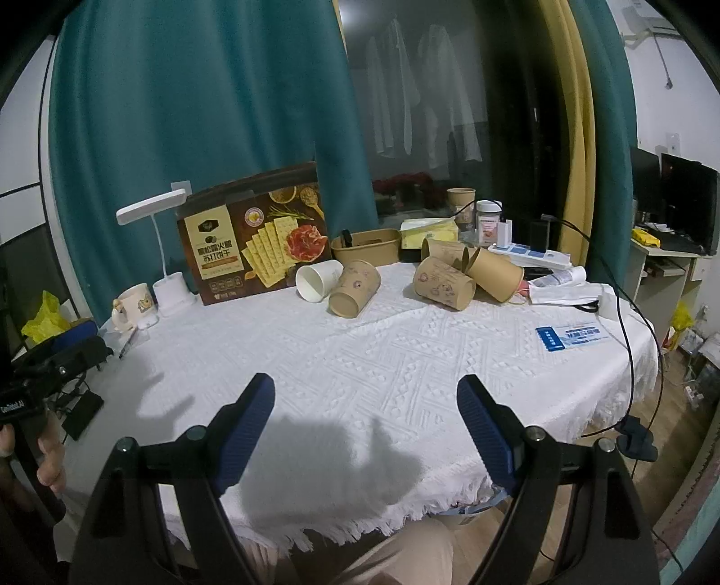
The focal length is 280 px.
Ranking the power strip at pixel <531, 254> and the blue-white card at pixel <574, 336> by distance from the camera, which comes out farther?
The farther one is the power strip.
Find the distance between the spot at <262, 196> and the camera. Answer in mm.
I'd estimate 506mm.
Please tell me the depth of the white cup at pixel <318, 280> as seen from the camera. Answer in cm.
Roughly 51.2cm from the viewpoint.
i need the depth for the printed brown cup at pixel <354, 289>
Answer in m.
The camera is 0.436m from the printed brown cup at pixel <354, 289>.
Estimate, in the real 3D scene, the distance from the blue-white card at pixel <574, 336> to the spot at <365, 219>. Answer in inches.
roughly 21.3in
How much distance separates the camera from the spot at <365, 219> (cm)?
About 67.9cm from the camera.
